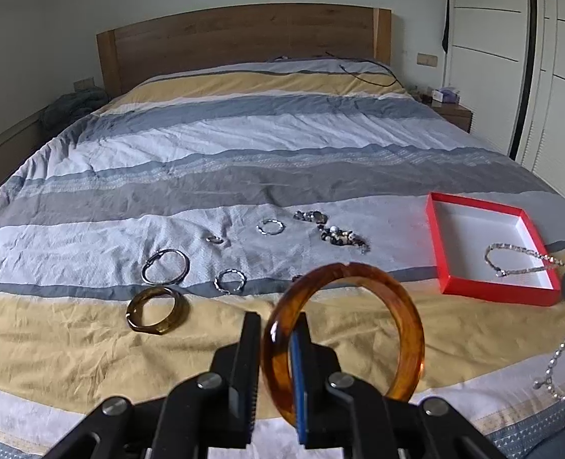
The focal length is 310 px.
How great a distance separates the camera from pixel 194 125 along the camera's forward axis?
98.1 cm

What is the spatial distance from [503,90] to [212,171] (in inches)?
67.00

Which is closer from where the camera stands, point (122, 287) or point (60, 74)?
point (122, 287)

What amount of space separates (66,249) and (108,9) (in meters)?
1.864

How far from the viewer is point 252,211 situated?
530 millimetres

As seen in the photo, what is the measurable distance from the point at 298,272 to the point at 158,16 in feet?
6.285

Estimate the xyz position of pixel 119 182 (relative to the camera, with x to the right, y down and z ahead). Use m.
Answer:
(-0.386, -0.114, 0.662)

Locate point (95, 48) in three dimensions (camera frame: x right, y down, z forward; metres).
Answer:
(-1.218, -1.208, 1.511)

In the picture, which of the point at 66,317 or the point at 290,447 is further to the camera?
the point at 66,317

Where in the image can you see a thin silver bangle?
[165,265]

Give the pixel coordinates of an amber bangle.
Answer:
[400, 313]

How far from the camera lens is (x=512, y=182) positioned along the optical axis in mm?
616

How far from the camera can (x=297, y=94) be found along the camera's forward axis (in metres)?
1.313

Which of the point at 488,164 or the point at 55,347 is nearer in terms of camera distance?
the point at 55,347

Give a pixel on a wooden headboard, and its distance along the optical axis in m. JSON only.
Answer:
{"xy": [244, 36], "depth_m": 1.600}

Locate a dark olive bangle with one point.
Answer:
(156, 309)

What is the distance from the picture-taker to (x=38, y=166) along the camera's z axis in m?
0.783

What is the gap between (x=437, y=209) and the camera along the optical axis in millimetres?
505

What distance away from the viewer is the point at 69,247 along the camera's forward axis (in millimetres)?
459

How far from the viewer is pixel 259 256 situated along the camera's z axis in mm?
440

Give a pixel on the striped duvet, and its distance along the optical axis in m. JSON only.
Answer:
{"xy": [280, 162], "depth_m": 0.688}

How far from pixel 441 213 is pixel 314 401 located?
518 millimetres
